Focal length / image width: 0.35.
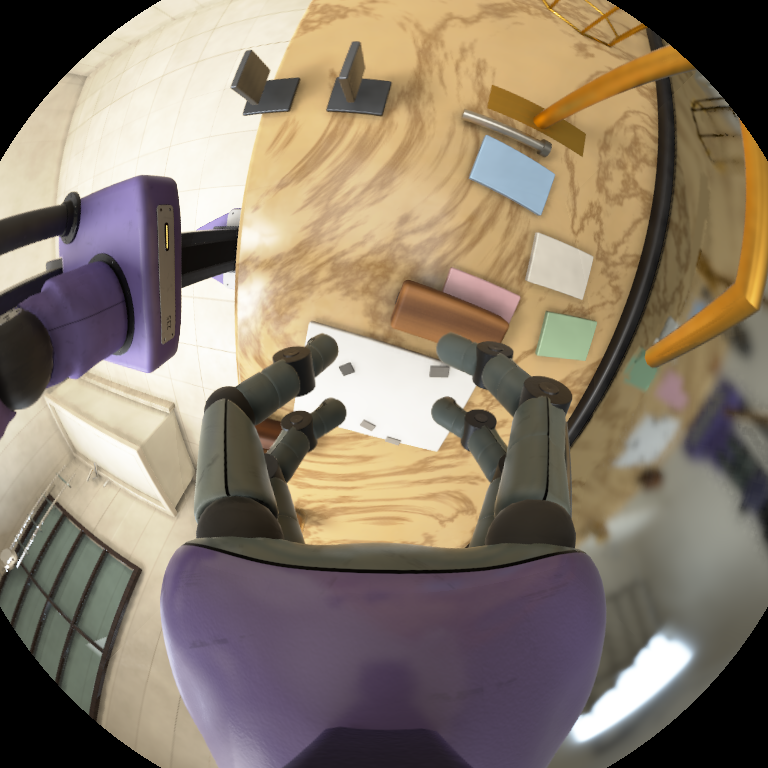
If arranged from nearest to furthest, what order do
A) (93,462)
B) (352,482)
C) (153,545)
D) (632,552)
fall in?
(632,552) → (352,482) → (153,545) → (93,462)

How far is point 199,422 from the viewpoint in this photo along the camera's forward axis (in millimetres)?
1629

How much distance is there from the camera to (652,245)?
0.645ft

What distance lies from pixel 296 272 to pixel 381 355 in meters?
0.137

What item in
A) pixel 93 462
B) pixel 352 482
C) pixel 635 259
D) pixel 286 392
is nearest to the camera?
pixel 286 392

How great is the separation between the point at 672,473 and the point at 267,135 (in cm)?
59.1

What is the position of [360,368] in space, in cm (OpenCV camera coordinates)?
(-2.8, -1.9, 32.0)

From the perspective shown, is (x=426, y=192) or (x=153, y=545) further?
(x=153, y=545)

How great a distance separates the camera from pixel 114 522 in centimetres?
119.9

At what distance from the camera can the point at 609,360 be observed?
0.961 ft

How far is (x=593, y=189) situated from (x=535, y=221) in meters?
0.108

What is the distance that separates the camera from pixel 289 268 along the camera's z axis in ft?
0.873

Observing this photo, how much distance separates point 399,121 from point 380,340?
25.4 cm

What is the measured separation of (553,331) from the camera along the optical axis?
285mm

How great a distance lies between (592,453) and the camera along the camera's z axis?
0.312 metres

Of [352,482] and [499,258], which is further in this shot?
[352,482]

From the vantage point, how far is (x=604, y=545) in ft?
0.753

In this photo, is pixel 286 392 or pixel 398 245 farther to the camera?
pixel 398 245

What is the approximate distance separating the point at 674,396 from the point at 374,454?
435 mm

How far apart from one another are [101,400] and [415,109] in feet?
8.819

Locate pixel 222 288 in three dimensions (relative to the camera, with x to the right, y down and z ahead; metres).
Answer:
(-0.836, -0.494, 1.151)

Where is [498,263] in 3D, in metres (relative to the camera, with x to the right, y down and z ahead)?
(0.127, -0.133, 0.257)

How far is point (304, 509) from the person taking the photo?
0.501 meters
